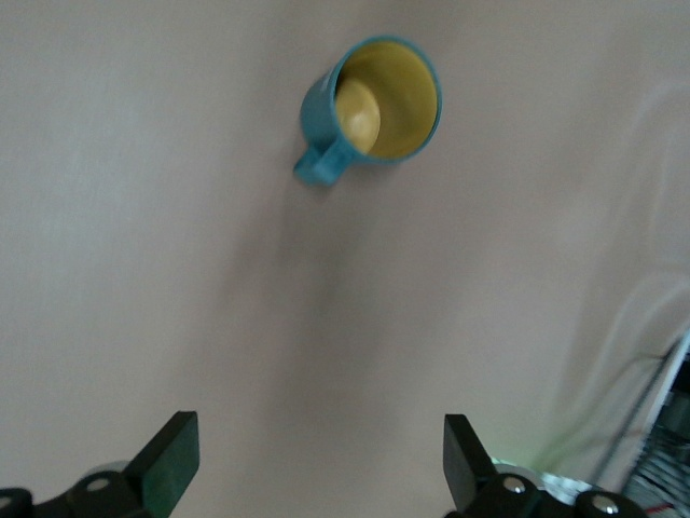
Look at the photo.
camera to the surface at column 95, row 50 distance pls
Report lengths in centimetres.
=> 29.3 cm
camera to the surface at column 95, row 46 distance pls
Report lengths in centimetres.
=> 29.3 cm
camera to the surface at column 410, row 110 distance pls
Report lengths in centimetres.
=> 33.1 cm
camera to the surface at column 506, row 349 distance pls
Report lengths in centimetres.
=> 47.8 cm
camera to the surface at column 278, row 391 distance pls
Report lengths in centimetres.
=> 38.6 cm
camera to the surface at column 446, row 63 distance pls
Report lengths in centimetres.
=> 39.2 cm
